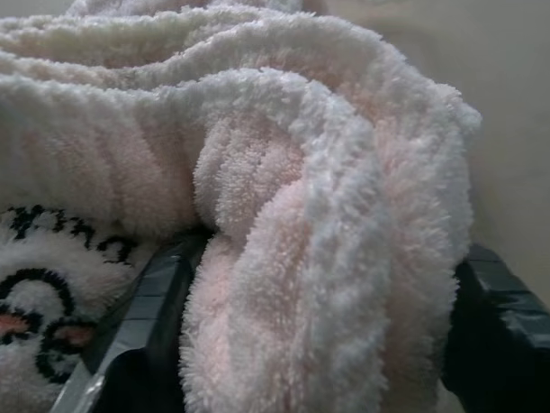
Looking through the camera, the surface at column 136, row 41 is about 0.07 m away.
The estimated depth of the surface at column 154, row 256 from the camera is 0.07 m.
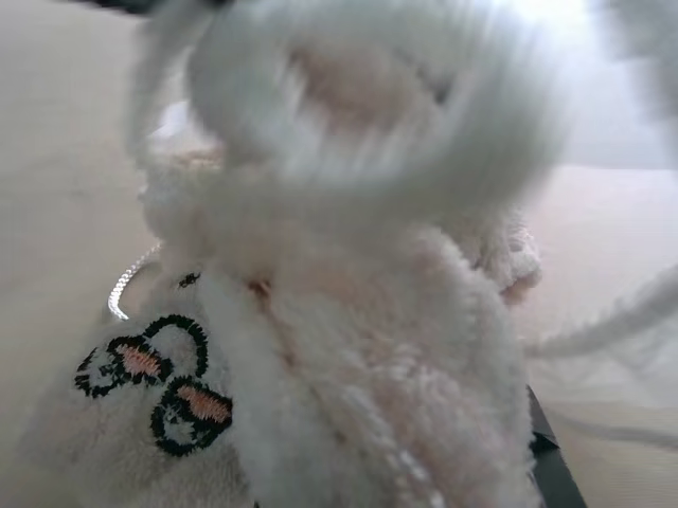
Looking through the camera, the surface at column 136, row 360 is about 0.09 m away.
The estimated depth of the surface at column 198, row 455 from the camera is 0.08 m.
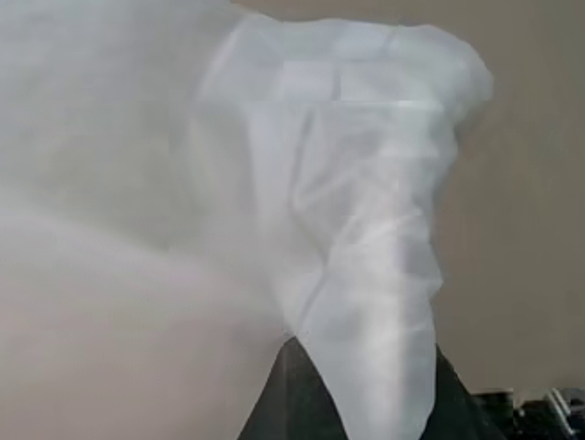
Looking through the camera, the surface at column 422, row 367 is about 0.07 m away.
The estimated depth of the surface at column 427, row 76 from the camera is 0.10 m.
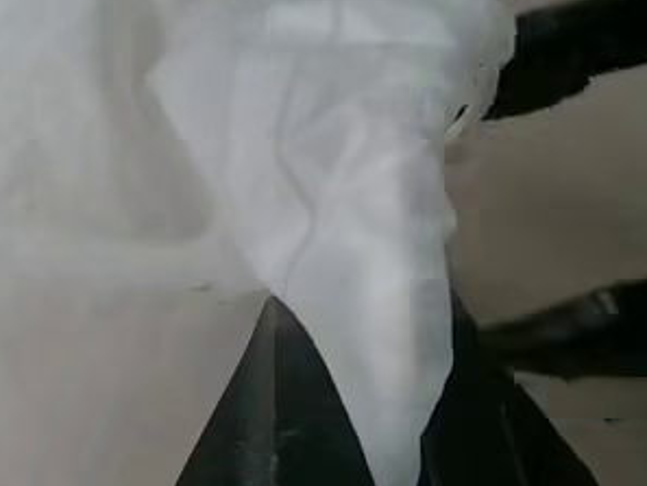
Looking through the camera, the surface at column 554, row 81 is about 0.18 m away.
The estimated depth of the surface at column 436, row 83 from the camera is 0.09 m.
